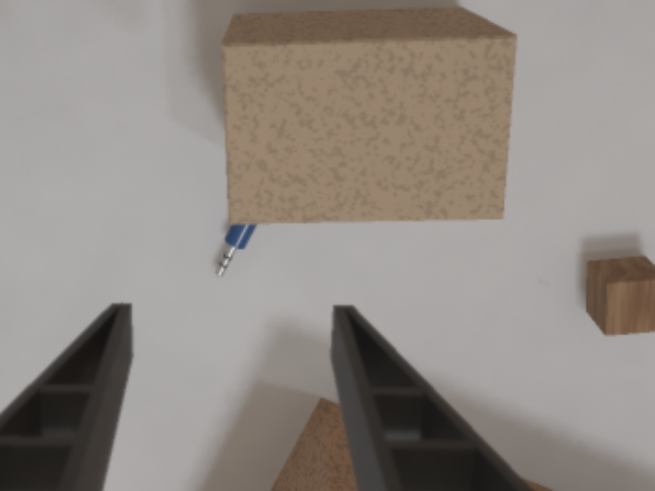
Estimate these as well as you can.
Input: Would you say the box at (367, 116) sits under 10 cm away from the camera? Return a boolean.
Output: False
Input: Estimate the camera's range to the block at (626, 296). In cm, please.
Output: About 30.7 cm
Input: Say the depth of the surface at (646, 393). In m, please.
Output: About 0.346 m
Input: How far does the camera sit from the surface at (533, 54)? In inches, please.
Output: About 11.6 in
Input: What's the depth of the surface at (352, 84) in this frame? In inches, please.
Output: About 8.8 in
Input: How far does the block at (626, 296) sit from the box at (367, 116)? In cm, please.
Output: About 13.3 cm
